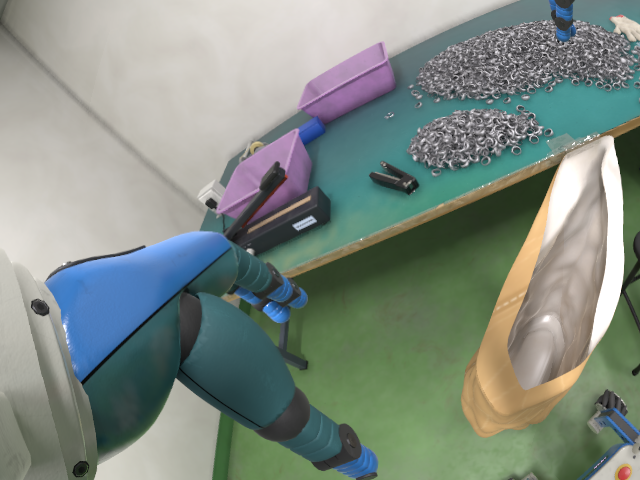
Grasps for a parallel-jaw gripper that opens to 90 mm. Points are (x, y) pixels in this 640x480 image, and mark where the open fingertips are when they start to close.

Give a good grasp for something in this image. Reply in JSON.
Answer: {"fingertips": [[384, 192], [406, 170]]}

